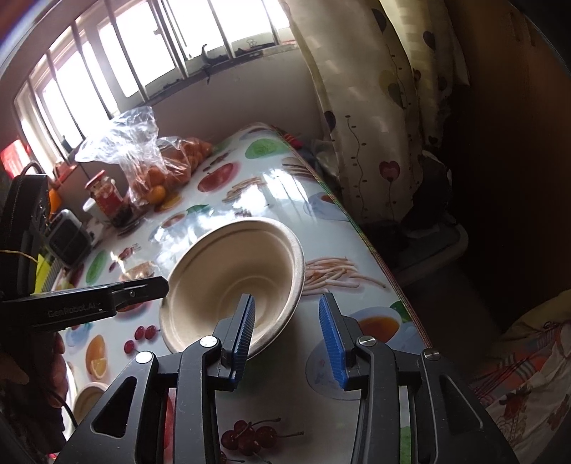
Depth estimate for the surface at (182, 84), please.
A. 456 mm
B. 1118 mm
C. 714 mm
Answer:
A
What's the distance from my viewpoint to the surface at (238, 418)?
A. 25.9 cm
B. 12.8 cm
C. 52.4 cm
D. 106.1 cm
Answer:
B
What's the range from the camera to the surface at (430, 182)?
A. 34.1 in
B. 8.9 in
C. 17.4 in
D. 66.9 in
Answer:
C
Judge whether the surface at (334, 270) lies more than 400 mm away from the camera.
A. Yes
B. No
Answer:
B
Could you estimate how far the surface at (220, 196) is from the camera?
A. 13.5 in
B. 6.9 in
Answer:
A
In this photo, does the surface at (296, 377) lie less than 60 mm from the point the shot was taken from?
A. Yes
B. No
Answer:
B
